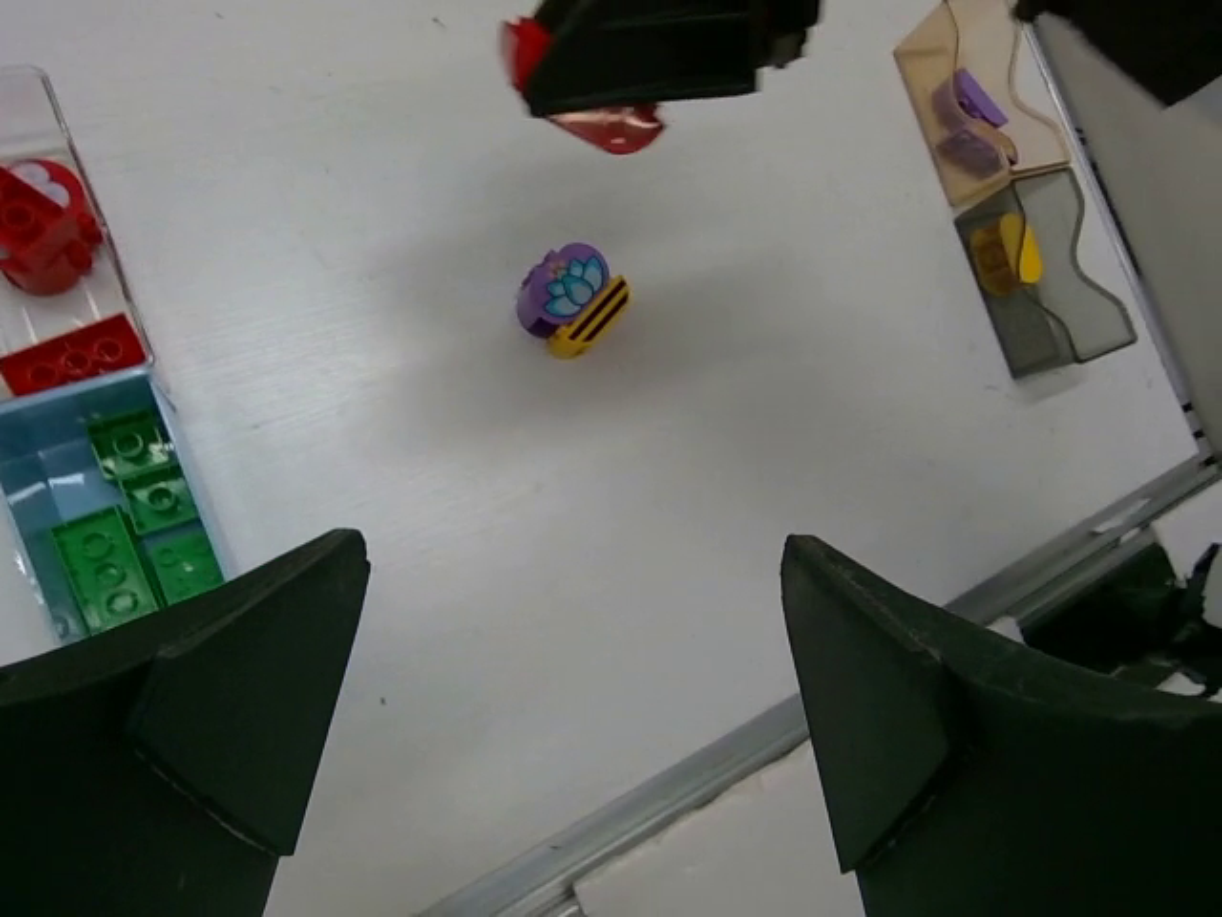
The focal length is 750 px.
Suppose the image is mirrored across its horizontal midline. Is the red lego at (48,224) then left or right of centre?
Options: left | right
left
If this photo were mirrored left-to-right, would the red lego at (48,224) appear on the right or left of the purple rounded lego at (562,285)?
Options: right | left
right
